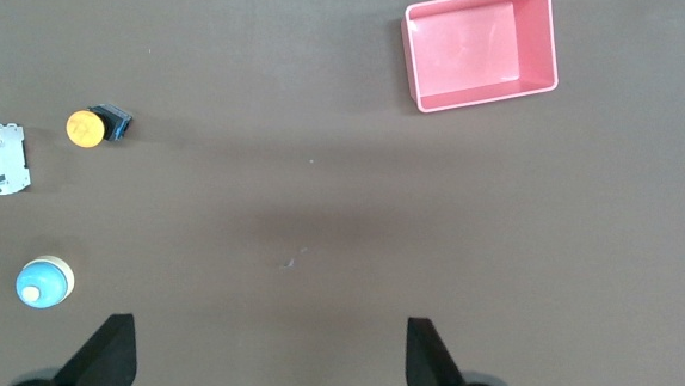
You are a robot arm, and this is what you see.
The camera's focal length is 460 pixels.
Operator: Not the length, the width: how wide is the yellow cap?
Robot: 40 millimetres.
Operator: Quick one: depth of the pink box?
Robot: 529 millimetres.
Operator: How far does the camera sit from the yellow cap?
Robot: 479 millimetres.
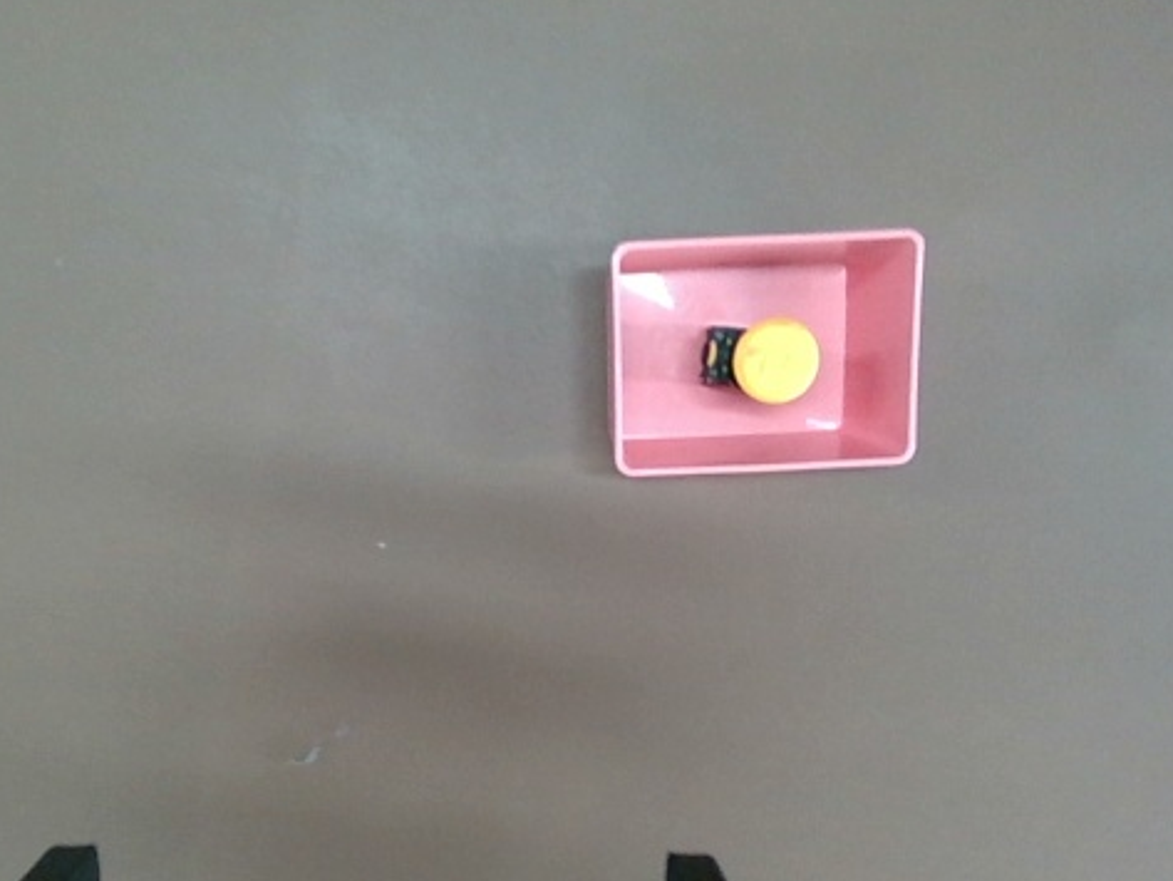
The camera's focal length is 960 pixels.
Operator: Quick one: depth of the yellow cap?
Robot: 436 millimetres.
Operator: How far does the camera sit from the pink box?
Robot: 501 millimetres.
